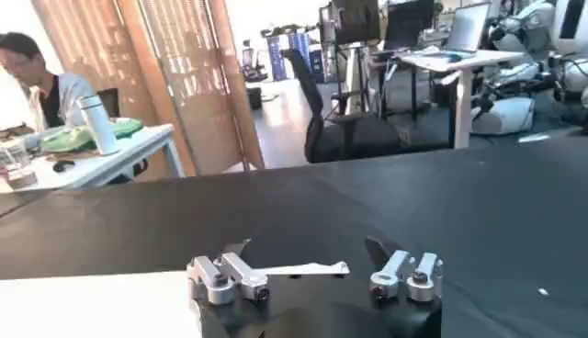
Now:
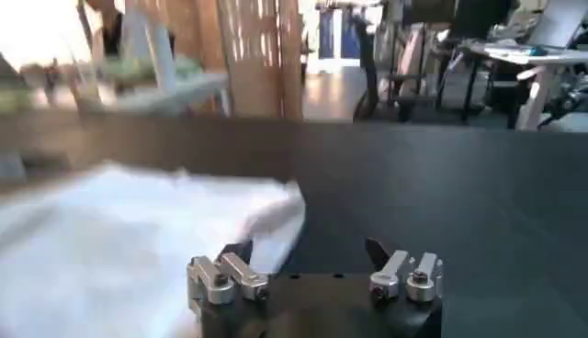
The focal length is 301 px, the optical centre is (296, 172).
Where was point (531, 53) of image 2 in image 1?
[448, 60]
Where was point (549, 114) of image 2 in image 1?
[479, 108]
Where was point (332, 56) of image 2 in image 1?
[285, 77]
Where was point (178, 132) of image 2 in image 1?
[114, 208]
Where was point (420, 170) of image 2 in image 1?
[331, 216]
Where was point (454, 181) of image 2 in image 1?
[358, 223]
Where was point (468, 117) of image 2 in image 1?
[417, 116]
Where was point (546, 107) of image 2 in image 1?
[475, 102]
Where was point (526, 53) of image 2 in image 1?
[445, 60]
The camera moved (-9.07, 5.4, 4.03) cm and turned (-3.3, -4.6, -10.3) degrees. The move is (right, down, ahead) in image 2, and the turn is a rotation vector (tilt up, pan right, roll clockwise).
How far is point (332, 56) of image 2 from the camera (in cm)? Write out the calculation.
In image 1: (285, 77)
Lens distortion: small
With the camera's turn undone = (285, 77) rotated by (3.3, 4.6, 10.3) degrees = (328, 59)
Disparity in x = 328 - 332 = -4 px, too small to triangulate
Depth ≈ 550.3 cm
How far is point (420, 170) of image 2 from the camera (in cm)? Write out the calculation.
In image 1: (331, 216)
Lens distortion: small
With the camera's turn undone = (331, 216) rotated by (3.3, 4.6, 10.3) degrees = (348, 207)
Disparity in x = 348 - 420 = -72 px
Pixels from centre = 348 - 296 = 52 px
Depth = (focal length · move right - pixels from centre · move ahead) / disparity = (301 · (-9.07) - 52 · 4.03) / (-72) = (-2730.07 - 209.56) / (-72) = -2939.63 / (-72) = 40.8 cm
